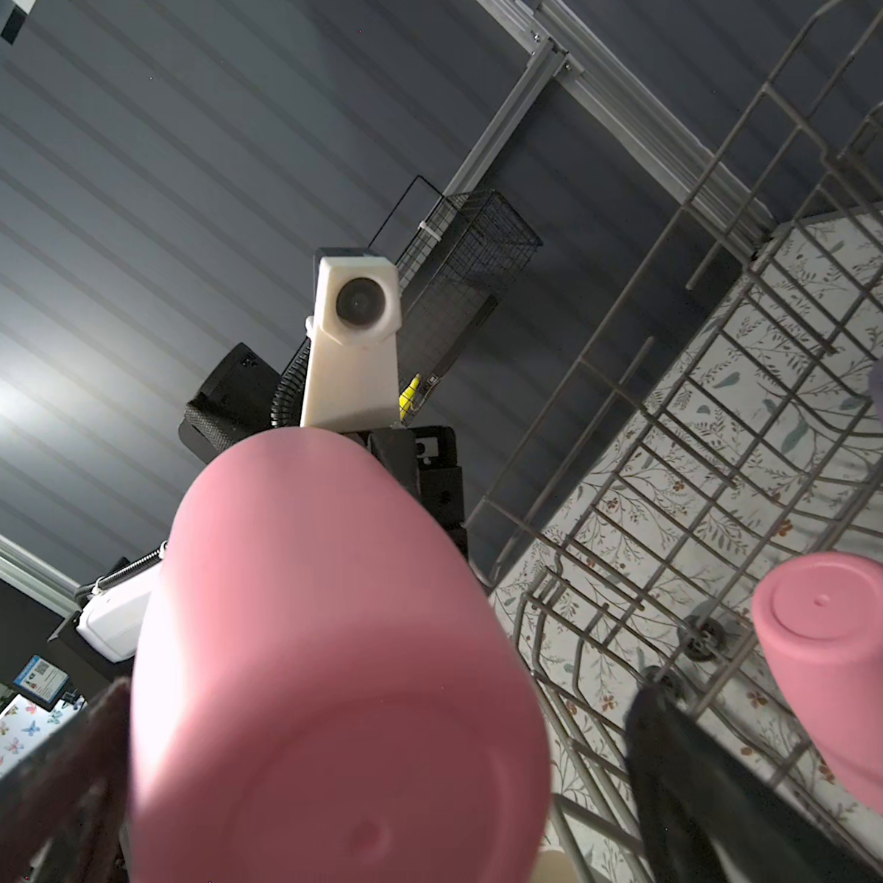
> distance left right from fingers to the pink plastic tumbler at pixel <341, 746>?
left by 0.6 cm
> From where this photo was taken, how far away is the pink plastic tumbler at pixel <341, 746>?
6.1 cm
